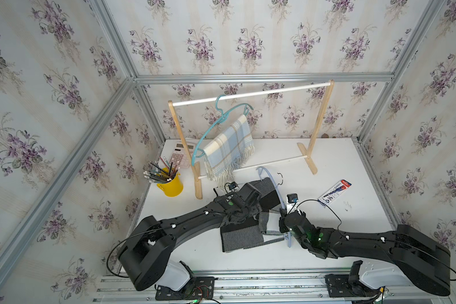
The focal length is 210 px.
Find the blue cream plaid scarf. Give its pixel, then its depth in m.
(231, 152), 0.915 m
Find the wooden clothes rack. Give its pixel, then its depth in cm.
(309, 157), 112.9 cm
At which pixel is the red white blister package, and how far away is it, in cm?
(343, 185), 101.0 cm
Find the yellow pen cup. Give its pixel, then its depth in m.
(173, 188), 0.926 m
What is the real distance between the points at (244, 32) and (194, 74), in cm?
29.8
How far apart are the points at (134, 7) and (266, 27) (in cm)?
49.7
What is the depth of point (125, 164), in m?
0.933
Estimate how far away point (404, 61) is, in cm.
89.7
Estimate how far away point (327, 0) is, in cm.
77.3
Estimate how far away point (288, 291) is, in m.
0.745
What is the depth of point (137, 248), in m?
0.455
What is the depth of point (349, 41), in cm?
87.5
